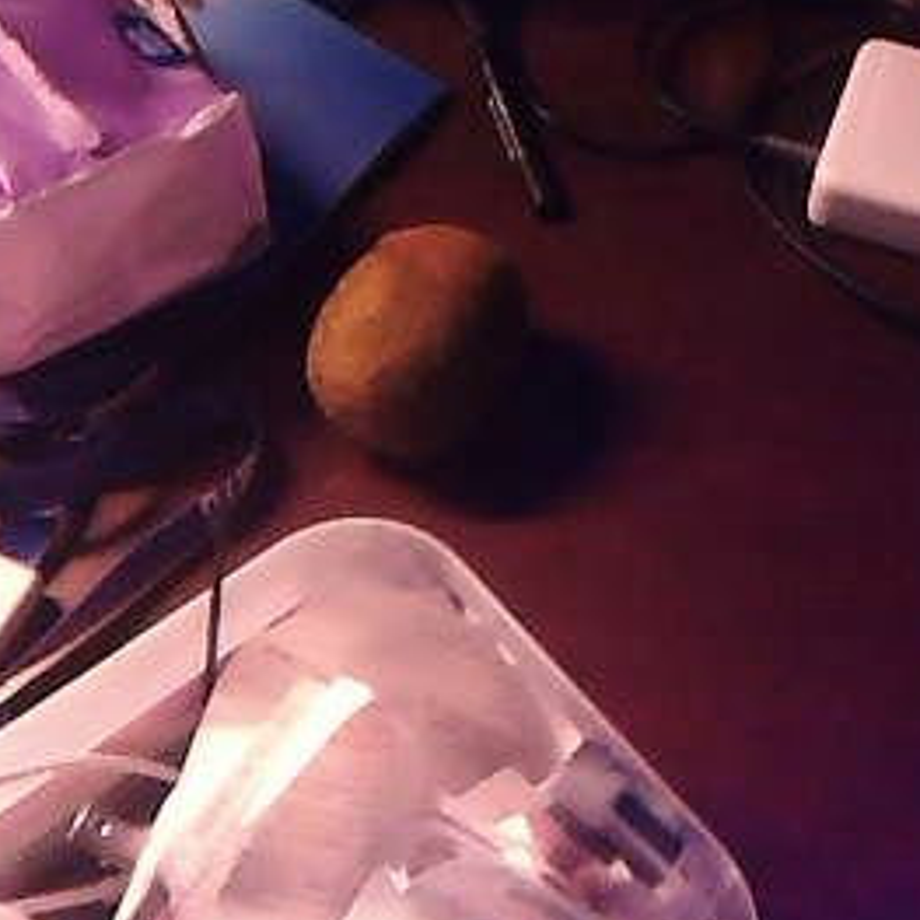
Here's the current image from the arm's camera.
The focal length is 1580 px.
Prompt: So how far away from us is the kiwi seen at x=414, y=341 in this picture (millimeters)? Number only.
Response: 449

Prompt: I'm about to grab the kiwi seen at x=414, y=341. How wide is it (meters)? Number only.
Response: 0.061

